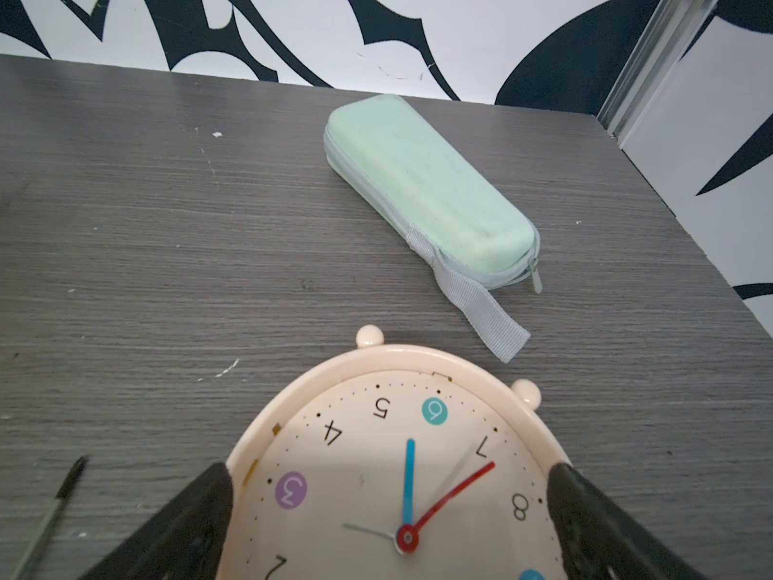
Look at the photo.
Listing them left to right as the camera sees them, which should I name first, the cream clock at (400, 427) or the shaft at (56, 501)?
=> the shaft
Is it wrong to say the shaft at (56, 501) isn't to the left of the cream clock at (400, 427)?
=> yes
